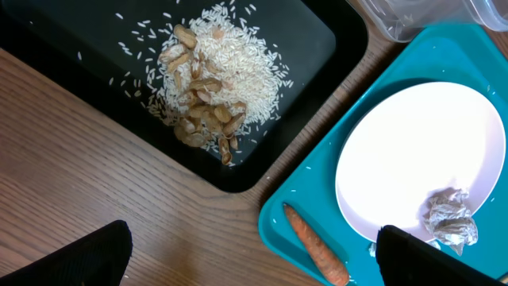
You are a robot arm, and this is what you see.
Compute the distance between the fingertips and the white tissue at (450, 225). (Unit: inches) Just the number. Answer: 11.0
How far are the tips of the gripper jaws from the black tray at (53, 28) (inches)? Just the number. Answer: 9.7
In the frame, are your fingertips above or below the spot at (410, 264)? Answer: above
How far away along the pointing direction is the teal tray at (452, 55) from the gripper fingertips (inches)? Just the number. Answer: 7.8
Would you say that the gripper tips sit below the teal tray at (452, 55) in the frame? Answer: yes
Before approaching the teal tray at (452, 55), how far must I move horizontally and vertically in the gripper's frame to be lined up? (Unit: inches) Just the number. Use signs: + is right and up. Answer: +7.8, +1.5
